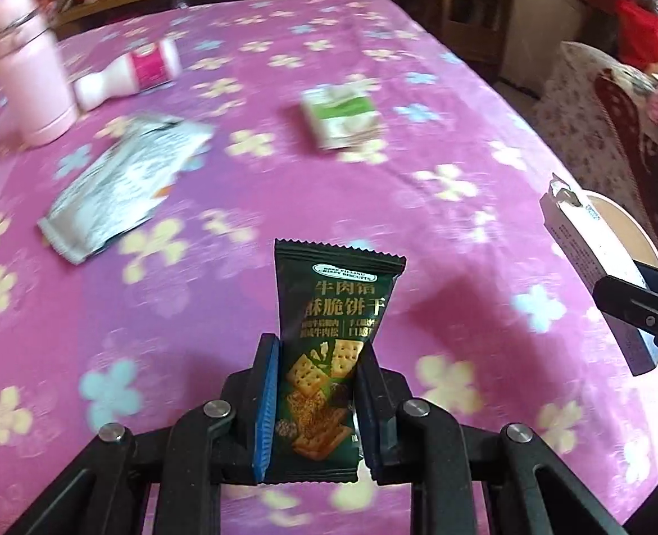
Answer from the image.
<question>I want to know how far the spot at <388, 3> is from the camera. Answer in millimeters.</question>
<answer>Depth: 534 mm.</answer>
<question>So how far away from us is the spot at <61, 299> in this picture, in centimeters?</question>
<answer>Roughly 16.6 cm.</answer>
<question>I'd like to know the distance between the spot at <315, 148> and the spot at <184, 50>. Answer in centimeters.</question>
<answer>roughly 28.1 cm</answer>
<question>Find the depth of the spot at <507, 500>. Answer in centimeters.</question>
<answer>5.1 cm or so.</answer>
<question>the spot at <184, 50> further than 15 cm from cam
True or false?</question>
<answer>true</answer>
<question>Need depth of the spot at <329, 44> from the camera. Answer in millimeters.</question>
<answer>Roughly 386 mm.</answer>
